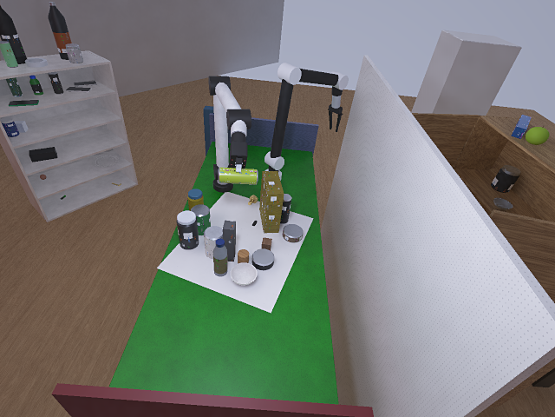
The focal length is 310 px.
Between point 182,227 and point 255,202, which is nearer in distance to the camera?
point 182,227

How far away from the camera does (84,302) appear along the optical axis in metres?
1.832

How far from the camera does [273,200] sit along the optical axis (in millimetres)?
1221

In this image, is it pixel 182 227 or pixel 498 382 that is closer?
pixel 498 382

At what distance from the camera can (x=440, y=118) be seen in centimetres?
146.6

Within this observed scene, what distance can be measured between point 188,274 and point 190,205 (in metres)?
0.293

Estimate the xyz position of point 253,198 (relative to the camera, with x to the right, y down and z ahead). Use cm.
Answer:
(-11.1, -4.6, 145.9)

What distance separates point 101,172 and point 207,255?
176.7 cm

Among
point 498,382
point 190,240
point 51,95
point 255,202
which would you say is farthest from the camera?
point 51,95

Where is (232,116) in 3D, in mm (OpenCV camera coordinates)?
(-160, -327, 1124)

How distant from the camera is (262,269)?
1.165m

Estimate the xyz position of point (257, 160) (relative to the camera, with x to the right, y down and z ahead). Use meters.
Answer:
(-0.116, -0.273, 1.784)

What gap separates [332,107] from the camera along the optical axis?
1.673 metres

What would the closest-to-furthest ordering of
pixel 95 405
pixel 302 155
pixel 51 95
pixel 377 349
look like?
pixel 95 405
pixel 377 349
pixel 302 155
pixel 51 95

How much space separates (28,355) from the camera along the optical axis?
157.9 cm

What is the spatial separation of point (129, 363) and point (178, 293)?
0.250 m

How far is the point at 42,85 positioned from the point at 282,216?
1998mm

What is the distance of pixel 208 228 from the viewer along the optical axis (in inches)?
45.66

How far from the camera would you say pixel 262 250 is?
1.203m

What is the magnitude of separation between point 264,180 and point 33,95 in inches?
72.53

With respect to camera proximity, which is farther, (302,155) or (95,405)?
(302,155)

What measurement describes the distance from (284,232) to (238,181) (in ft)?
1.115

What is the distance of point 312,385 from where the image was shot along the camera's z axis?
87.7cm
